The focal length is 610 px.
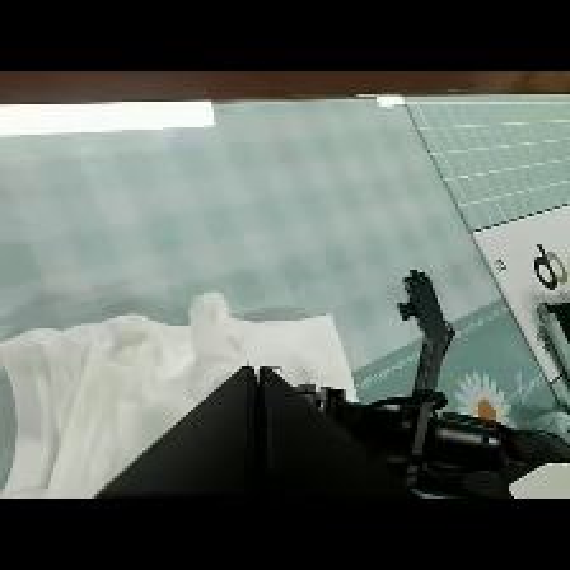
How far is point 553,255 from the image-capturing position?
1.091 metres

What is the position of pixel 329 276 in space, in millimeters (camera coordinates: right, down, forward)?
(77, -22, 740)

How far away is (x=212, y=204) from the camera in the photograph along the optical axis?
2.214 feet

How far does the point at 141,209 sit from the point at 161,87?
166 millimetres

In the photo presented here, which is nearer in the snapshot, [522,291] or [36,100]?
[36,100]

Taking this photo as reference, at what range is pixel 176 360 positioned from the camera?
1.897 ft

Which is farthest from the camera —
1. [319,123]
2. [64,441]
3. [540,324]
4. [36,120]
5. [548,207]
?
[548,207]

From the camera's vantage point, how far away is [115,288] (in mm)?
569

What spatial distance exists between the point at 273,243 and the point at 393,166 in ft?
0.971

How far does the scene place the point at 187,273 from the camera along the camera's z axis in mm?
622

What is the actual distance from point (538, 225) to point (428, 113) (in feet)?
0.960

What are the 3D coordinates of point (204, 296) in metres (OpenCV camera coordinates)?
(-0.062, 0.002, 0.624)

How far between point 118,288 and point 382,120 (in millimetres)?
548

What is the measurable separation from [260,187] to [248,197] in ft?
0.091

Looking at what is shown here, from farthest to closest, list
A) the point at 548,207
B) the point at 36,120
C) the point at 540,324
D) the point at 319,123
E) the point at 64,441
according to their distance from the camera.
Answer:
the point at 548,207, the point at 540,324, the point at 319,123, the point at 36,120, the point at 64,441

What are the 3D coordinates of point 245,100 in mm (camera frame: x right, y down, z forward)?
(-25, -245, 770)

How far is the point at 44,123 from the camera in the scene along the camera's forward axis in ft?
1.935

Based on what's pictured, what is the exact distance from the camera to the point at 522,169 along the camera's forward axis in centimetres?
115.1

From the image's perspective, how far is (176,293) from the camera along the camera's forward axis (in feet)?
1.987

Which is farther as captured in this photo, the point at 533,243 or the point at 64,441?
the point at 533,243

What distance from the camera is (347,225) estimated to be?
795mm

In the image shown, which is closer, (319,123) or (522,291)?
(319,123)

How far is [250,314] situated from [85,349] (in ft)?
0.610
